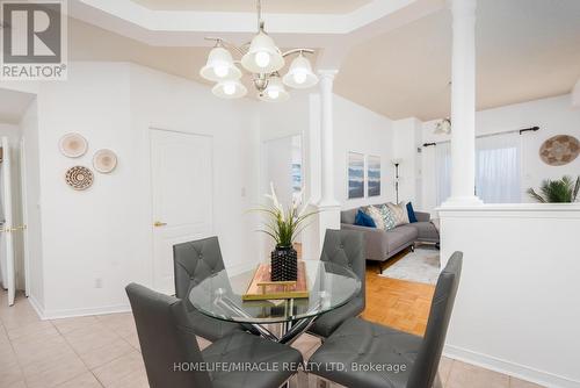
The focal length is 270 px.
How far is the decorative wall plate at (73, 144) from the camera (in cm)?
261.1
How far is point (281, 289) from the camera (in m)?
1.47
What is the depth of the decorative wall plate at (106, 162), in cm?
270.3
